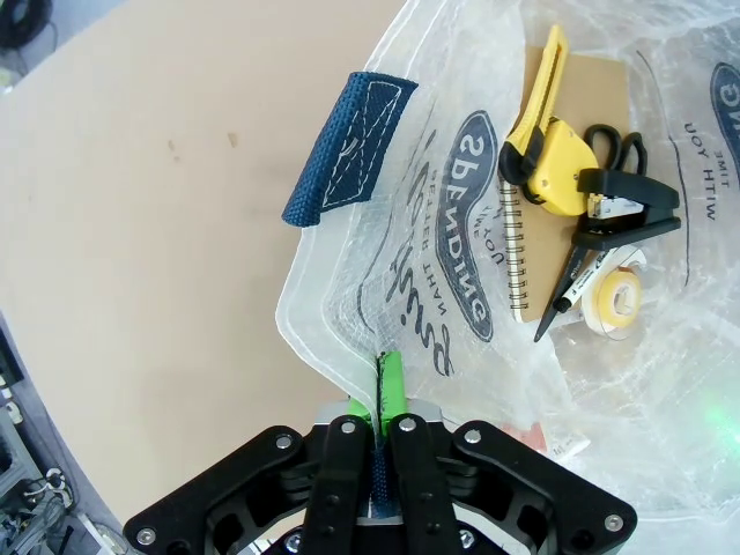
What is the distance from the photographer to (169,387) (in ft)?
1.236

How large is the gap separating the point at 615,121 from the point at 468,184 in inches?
6.05

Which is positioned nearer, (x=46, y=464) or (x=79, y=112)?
(x=79, y=112)

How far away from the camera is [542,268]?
0.874 feet

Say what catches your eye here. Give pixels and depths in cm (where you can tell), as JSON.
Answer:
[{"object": "shopping bag", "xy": [382, 279]}, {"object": "notebook", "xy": [601, 104], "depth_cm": 26.0}, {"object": "yellow knife", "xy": [537, 113], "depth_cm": 23.3}, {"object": "tape roll", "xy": [613, 295], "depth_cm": 27.7}]

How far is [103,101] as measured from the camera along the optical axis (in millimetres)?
318

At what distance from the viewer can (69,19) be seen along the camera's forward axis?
1013 mm

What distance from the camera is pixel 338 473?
0.089 m

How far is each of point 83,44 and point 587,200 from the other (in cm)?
47.8

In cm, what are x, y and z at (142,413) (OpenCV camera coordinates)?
(-24.0, 13.8, 38.5)

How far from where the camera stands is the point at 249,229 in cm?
34.2

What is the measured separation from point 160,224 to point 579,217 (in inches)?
13.59

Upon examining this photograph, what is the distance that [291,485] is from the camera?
0.100 metres

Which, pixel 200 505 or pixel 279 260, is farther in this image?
pixel 279 260

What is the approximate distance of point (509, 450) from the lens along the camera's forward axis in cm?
9.7

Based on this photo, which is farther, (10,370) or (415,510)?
(10,370)

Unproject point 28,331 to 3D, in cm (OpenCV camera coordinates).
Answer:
(-39.9, 5.6, 37.2)

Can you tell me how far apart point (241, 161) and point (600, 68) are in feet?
0.979
